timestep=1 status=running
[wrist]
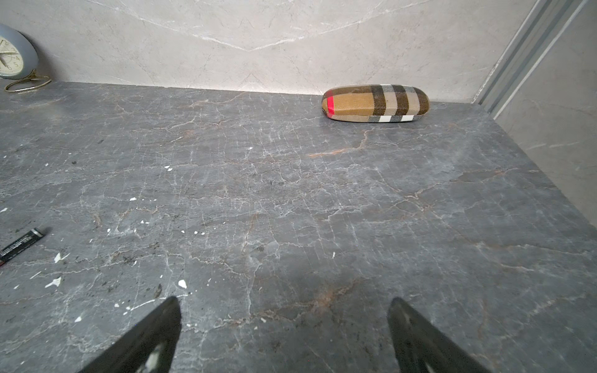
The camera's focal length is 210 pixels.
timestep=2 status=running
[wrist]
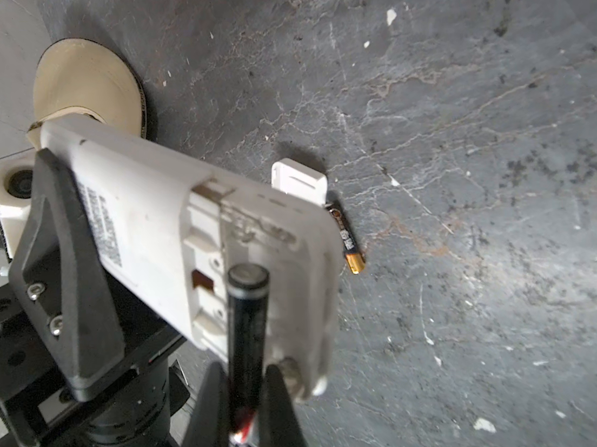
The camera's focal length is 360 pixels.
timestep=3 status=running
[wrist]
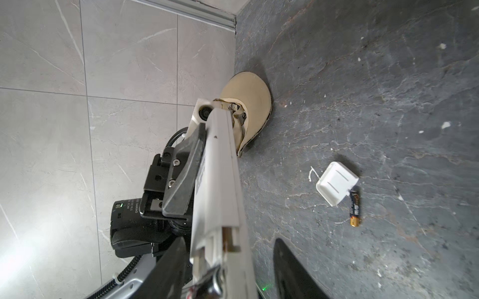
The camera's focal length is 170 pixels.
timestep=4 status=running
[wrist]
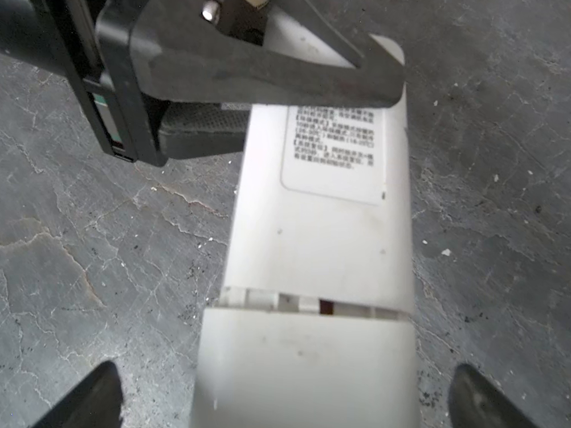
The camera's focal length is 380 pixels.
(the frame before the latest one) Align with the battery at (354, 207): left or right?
right
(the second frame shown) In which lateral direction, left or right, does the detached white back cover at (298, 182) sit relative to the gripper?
Right, judging by the image.
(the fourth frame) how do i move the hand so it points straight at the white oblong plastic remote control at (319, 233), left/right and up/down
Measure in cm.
The move is 1.0 centimeters to the right and 2.5 centimeters up.
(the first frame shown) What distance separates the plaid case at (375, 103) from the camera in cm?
Depth: 31.3 centimeters.
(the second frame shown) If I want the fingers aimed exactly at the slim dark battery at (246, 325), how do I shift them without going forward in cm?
Roughly 0.1 centimeters to the right and 2.5 centimeters up.
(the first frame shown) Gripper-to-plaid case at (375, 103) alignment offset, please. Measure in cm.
The move is 13.8 centimeters to the right and 5.2 centimeters up.
